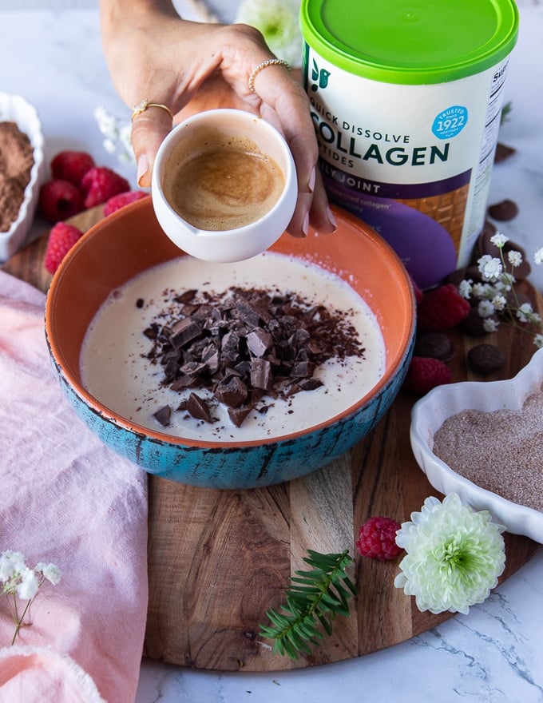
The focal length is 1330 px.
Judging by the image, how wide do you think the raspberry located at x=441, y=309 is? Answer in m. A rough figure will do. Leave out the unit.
0.02
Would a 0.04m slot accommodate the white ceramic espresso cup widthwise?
no
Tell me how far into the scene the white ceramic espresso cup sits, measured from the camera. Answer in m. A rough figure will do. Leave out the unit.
0.57
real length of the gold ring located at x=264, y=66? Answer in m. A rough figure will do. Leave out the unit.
0.02
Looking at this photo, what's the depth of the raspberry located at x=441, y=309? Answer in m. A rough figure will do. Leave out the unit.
0.65
